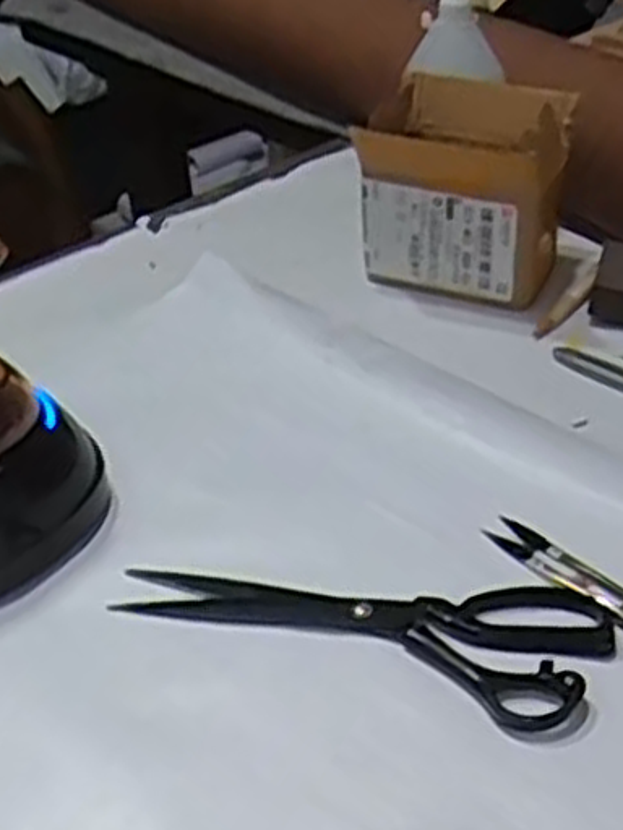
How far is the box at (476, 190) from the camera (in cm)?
79.3
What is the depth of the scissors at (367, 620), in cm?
54.8
